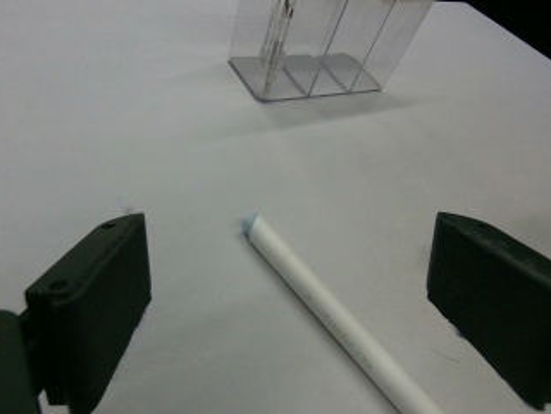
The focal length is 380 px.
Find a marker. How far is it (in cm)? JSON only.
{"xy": [393, 382], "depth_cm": 14.9}
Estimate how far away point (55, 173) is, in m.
0.184
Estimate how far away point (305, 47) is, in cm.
24.5
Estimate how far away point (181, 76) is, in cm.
26.4
